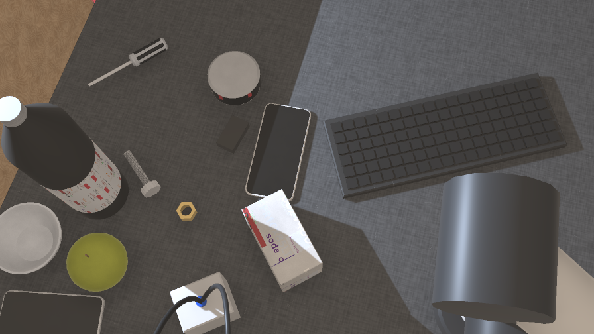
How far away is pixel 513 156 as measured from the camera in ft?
3.120

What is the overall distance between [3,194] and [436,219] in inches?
42.82

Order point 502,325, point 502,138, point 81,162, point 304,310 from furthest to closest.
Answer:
point 502,138, point 304,310, point 81,162, point 502,325

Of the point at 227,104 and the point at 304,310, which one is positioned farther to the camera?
the point at 227,104

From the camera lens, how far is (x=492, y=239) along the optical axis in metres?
0.519

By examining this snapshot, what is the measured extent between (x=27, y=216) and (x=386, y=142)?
56.1 centimetres

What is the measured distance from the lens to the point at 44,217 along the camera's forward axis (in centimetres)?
93.7

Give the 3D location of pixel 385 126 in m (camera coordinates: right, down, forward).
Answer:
(0.139, -0.064, 0.969)

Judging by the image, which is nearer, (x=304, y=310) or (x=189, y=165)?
(x=304, y=310)

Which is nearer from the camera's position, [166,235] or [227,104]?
[166,235]

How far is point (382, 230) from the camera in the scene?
0.932m

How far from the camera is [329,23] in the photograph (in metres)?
1.053

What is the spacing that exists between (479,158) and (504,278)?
0.469m

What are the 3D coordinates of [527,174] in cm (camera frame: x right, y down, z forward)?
(35.7, 1.2, 95.5)

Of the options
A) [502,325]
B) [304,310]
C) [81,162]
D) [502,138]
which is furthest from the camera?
[502,138]

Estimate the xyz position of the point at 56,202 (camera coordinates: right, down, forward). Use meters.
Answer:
(-0.374, 0.055, 0.960)

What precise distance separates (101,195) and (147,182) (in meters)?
0.088

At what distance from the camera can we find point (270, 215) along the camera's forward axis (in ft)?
2.853

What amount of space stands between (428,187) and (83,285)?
52.5cm

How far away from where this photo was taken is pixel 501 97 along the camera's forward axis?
0.980 m

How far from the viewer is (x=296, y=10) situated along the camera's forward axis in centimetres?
106.3

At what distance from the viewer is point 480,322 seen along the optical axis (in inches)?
28.07

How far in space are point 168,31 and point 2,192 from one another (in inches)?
28.59
